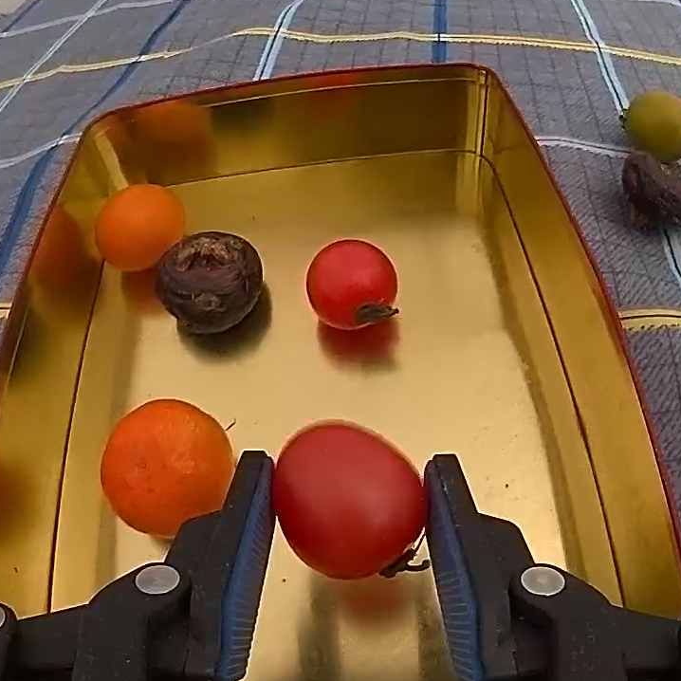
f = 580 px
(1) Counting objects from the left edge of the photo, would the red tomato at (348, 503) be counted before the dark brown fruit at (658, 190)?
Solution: yes
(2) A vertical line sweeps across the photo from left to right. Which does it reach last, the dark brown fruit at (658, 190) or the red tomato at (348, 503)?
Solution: the dark brown fruit
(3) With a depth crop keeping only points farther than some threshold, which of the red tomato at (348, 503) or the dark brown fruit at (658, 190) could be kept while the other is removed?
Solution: the dark brown fruit
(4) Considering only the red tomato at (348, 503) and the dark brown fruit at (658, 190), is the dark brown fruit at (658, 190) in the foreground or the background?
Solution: the background
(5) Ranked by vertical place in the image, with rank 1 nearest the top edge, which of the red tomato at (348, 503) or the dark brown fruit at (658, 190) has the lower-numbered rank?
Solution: the dark brown fruit
